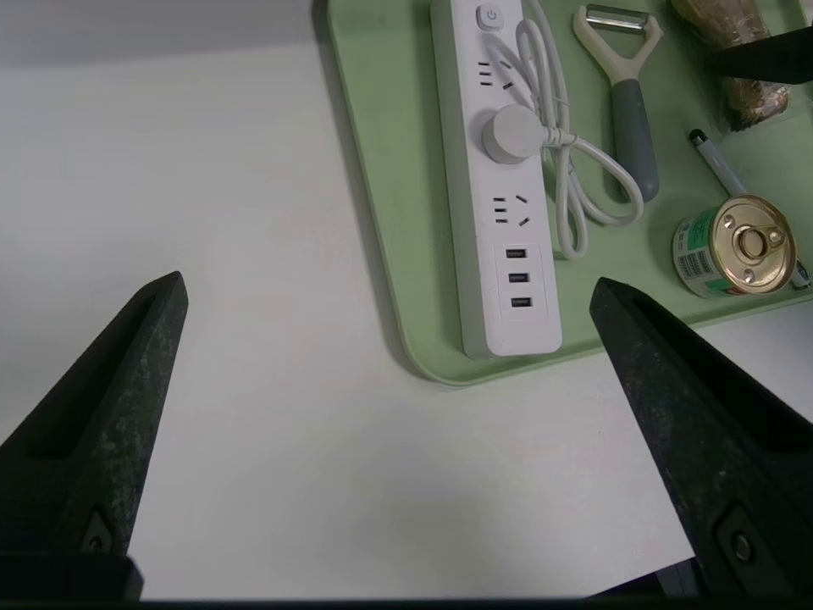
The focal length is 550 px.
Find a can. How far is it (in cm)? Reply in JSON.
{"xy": [736, 251], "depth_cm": 34.1}
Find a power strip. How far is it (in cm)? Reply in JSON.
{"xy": [510, 314], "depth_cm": 30.3}
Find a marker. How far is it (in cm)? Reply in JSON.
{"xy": [713, 158], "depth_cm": 38.4}
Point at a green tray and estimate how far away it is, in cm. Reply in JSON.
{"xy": [788, 155], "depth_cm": 40.9}
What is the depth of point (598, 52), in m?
0.373
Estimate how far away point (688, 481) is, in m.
0.092
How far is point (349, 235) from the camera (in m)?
0.323
